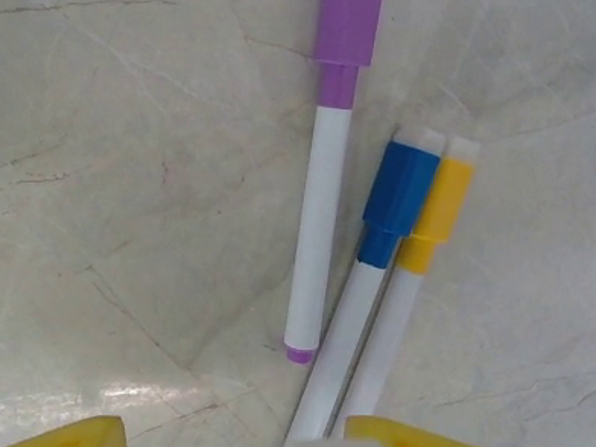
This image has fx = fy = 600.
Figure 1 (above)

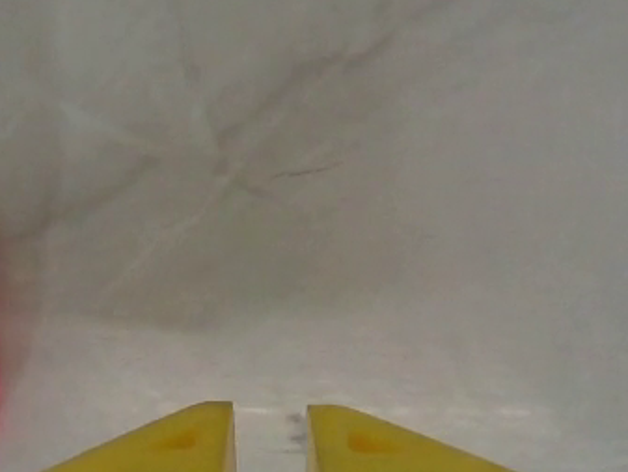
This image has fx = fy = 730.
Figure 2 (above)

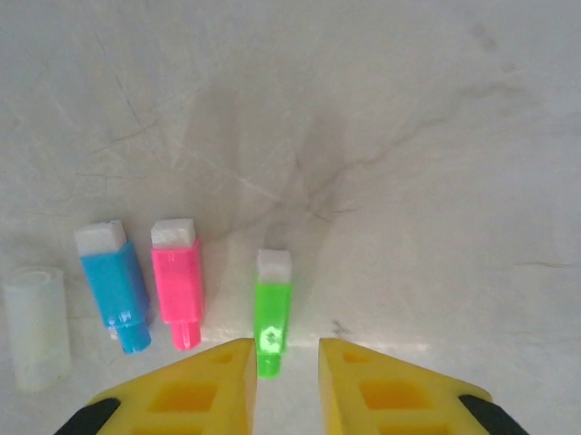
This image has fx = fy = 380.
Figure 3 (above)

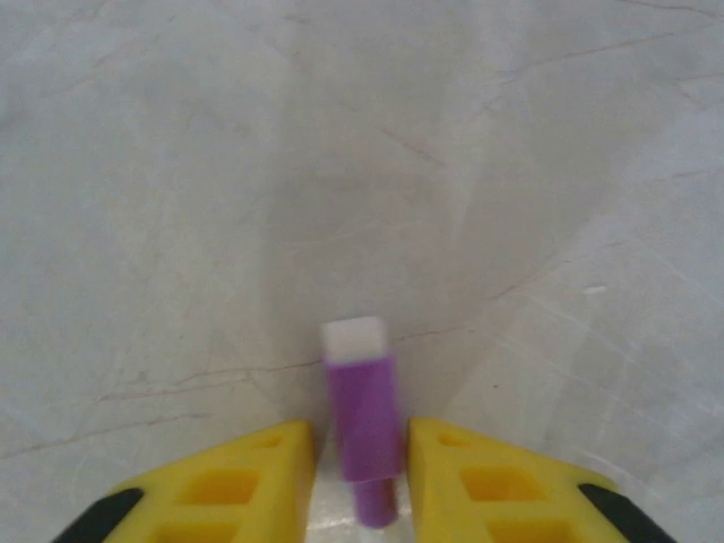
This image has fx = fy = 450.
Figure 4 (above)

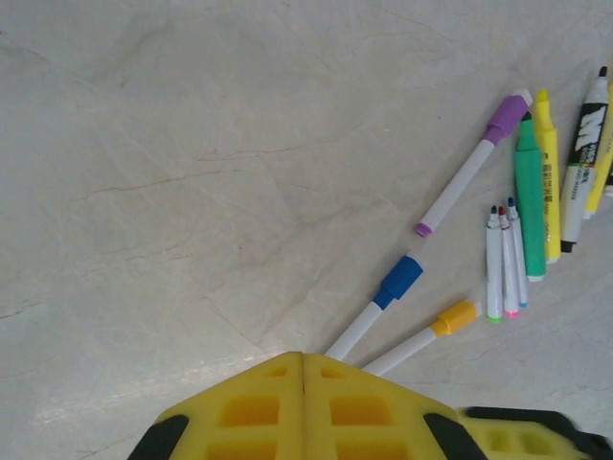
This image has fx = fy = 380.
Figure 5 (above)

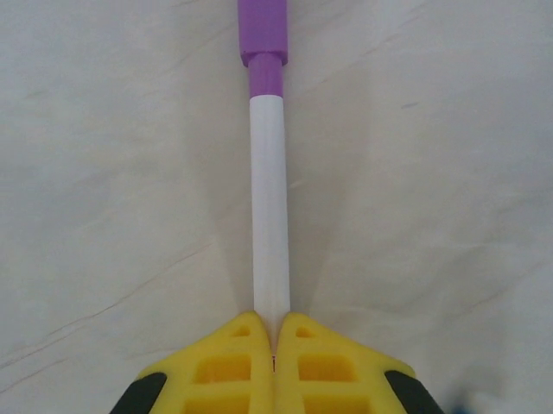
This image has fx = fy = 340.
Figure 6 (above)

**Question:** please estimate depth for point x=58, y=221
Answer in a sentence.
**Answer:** Along the camera's viewing axis, point x=58, y=221 is 10 centimetres out.

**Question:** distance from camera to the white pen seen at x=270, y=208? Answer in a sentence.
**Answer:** The image puts the white pen seen at x=270, y=208 at a depth of 9 centimetres.

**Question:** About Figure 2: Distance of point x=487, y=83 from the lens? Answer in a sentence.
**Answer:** Seen from the camera, point x=487, y=83 lies at a depth of 10 centimetres.

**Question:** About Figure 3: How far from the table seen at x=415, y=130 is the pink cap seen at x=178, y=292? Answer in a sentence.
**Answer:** The real-world distance between the pink cap seen at x=178, y=292 and the table seen at x=415, y=130 is approximately 8 centimetres.

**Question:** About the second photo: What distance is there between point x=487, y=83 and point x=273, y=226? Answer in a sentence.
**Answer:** From point x=487, y=83 to point x=273, y=226 it is 3 centimetres.

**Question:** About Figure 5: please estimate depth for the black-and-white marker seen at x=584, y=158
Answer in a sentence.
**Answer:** The black-and-white marker seen at x=584, y=158 is at a depth of 27 centimetres.

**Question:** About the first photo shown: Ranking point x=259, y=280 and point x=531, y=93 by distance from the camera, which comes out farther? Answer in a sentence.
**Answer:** As for point x=259, y=280 and point x=531, y=93, the farther away is point x=531, y=93.

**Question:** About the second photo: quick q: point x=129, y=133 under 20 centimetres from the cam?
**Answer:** yep

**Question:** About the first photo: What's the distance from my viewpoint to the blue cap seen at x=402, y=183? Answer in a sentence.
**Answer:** The depth of the blue cap seen at x=402, y=183 is 17 centimetres.

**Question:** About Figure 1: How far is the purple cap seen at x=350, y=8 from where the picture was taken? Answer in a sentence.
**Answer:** The range from the camera to the purple cap seen at x=350, y=8 is 14 centimetres.

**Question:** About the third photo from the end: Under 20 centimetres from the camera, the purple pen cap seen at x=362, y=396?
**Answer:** yep

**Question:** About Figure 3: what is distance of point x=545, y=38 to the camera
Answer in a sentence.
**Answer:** The z-distance from the camera to point x=545, y=38 is 11 centimetres.

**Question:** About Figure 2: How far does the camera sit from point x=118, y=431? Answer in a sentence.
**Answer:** In camera coordinates, point x=118, y=431 has a depth of 11 centimetres.

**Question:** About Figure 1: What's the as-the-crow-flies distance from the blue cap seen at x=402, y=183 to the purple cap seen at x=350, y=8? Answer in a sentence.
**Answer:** Taking depth into account, the blue cap seen at x=402, y=183 and the purple cap seen at x=350, y=8 are 5 centimetres apart.

